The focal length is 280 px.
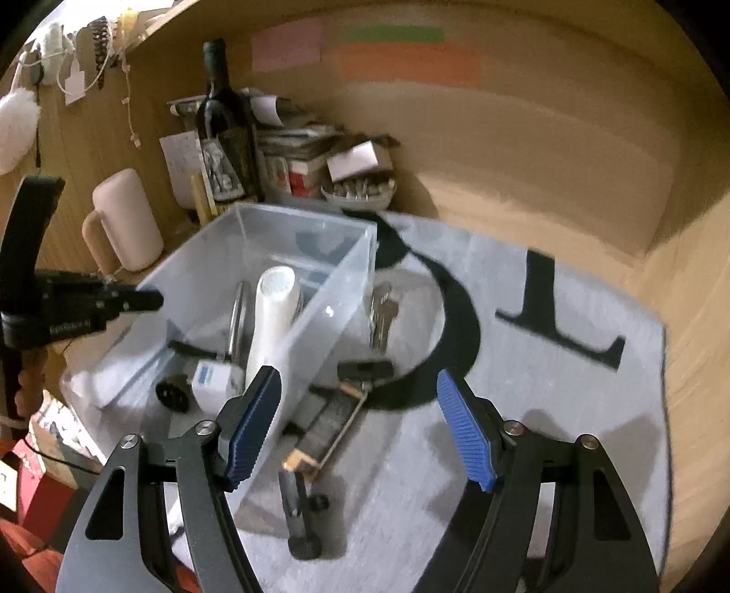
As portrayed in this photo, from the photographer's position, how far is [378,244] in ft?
1.096

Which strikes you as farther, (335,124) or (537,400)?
(335,124)

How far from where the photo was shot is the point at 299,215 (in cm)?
24.8

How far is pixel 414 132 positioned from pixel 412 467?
399mm

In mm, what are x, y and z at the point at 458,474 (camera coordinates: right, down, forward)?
(67, 115, 153)

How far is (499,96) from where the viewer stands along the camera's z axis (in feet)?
0.831

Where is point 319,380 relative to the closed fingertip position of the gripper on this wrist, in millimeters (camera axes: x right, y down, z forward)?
(-31, 24, 82)

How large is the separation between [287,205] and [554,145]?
379 mm

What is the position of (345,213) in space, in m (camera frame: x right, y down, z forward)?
(-0.016, -0.116, 0.356)

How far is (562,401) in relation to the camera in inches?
7.17

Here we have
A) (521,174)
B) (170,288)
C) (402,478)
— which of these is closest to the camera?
(402,478)

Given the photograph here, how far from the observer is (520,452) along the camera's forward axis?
0.060 metres

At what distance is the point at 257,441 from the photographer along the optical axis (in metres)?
0.081

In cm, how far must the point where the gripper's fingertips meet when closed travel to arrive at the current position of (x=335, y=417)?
6.9

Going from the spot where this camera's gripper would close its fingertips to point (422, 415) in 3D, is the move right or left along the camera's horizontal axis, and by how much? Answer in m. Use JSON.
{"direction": "right", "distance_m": 0.046}

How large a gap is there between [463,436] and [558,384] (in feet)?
0.597

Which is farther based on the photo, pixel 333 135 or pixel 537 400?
pixel 333 135

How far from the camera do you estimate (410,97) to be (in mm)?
310

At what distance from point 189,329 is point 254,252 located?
11.5 cm

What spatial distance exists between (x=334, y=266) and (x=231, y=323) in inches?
4.51

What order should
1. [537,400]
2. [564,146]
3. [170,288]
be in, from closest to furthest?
[537,400], [170,288], [564,146]

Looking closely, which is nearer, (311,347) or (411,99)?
(311,347)

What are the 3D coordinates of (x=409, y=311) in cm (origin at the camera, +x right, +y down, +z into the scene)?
(4.9, 0.9, 26.2)

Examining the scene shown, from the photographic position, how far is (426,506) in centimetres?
14.0

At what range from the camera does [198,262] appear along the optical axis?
24.2 centimetres

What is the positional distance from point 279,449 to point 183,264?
183 mm

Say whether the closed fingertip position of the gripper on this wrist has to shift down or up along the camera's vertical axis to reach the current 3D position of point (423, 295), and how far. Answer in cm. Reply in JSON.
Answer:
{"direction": "up", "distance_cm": 4.3}
